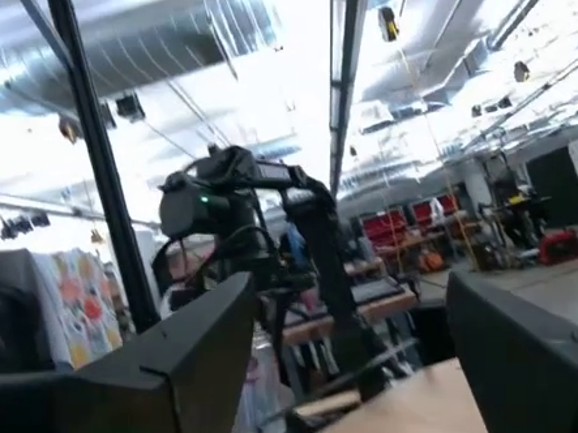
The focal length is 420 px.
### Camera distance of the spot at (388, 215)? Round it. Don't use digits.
five hundred twenty-one centimetres

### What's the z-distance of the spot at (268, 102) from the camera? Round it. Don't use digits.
four hundred twenty-five centimetres

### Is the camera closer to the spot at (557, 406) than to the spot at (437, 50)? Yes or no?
yes

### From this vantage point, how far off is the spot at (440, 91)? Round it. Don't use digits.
five hundred twenty-four centimetres

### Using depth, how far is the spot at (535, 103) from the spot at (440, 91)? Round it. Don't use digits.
one hundred twenty centimetres

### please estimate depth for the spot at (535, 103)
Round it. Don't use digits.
five hundred ten centimetres

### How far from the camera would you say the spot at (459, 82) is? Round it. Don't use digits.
five hundred fifteen centimetres

